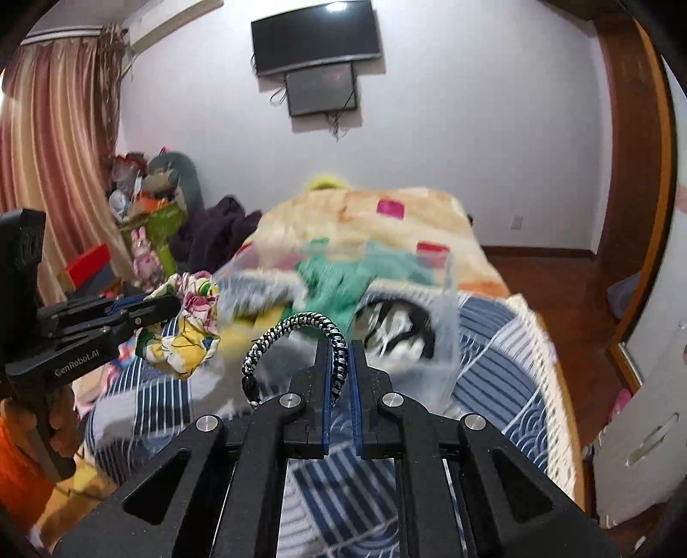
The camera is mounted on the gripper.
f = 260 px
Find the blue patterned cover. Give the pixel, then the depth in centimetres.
(507, 352), 21.4 centimeters
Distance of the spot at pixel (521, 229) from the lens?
The z-distance from the camera to the spot at pixel (521, 229) is 146.9 centimeters.
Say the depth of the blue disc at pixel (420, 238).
I don't see any blue disc in this image.
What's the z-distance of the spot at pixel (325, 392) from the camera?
The depth at the spot at pixel (325, 392) is 8.5 centimeters.
